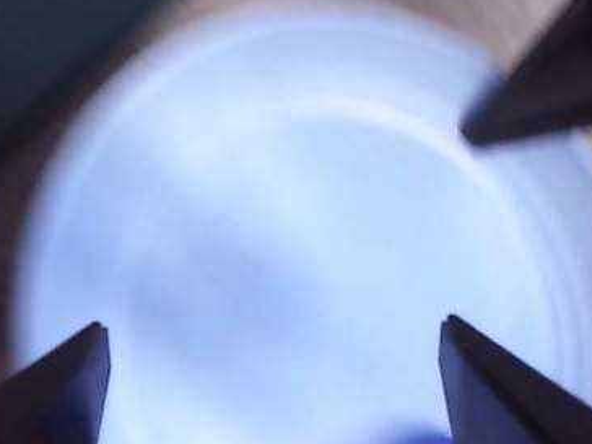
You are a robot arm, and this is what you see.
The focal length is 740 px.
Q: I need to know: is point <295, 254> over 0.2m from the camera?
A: Yep.
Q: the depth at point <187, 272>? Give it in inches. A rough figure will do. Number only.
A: 11
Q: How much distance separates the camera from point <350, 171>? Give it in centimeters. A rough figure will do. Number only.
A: 30
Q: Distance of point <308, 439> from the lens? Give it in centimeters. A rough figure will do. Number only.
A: 27
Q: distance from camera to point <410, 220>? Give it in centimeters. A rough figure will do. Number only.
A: 30
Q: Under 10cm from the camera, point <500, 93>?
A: Nope.
